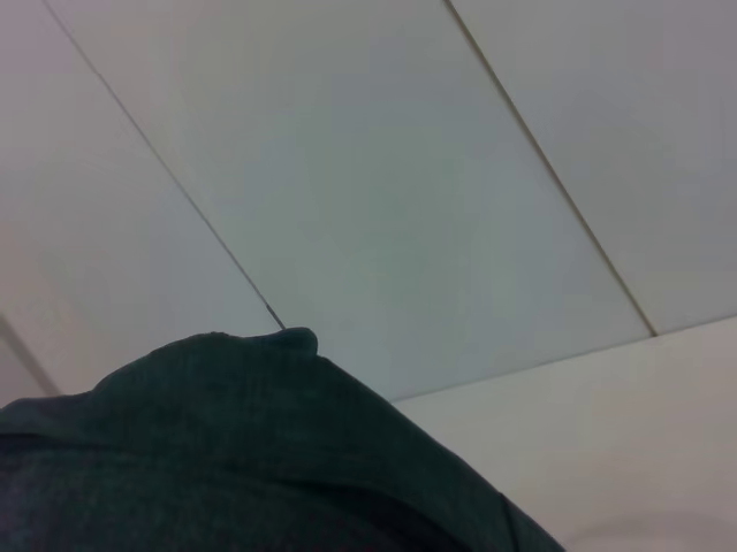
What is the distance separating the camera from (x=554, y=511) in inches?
17.16

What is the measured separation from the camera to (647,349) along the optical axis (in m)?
0.486

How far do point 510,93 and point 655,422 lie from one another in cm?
22.9

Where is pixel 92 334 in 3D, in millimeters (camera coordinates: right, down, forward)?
(-418, 80, 1036)

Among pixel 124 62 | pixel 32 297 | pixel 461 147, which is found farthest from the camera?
pixel 32 297

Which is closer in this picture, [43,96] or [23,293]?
[43,96]

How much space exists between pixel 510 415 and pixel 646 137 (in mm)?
234

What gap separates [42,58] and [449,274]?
1.627ft

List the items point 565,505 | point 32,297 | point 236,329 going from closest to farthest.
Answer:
point 565,505
point 236,329
point 32,297

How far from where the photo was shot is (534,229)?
0.508m

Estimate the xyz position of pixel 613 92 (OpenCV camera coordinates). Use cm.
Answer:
(14.4, -11.4, 42.7)

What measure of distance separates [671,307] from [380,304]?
25.4 cm

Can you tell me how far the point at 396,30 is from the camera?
48.6 cm

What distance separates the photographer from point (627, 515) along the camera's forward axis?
393 millimetres

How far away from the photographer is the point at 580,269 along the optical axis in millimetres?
504

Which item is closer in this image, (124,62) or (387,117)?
(387,117)

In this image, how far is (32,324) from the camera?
1180 mm

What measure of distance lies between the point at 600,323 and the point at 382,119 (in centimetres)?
22.4

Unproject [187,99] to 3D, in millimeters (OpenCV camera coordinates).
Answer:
(-173, -165, 641)

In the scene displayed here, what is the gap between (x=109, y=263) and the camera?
88.6 centimetres

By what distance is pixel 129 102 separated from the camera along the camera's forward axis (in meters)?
0.692

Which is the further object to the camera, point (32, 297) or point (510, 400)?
point (32, 297)

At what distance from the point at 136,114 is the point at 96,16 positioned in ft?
0.308
